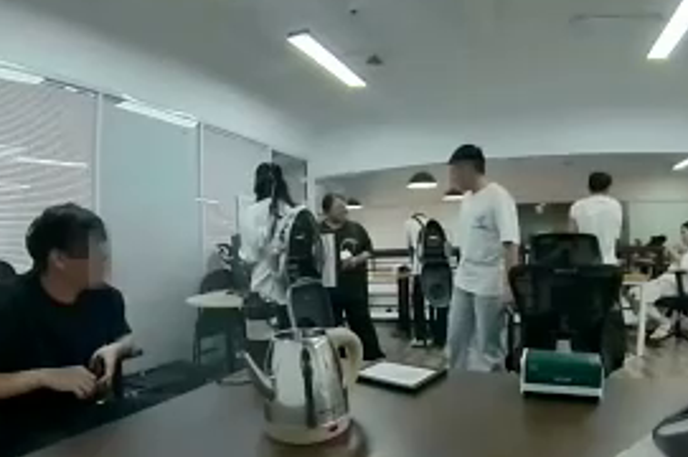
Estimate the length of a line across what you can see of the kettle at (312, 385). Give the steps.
Physical size ≈ 16.7 cm
Edges: (255, 385), (351, 385)
Size in pixels = 351 - 255 = 96 px
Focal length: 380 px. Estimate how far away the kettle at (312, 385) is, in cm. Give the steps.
Depth = focal length * physical size / size in pixels = 380 * 16.7 / 96 = 66.1 cm
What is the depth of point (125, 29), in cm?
246.9
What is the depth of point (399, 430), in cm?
65.7
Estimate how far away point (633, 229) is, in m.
4.962
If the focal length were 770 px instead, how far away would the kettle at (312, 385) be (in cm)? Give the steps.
Depth = focal length * physical size / size in pixels = 770 * 16.7 / 96 = 133.9 cm
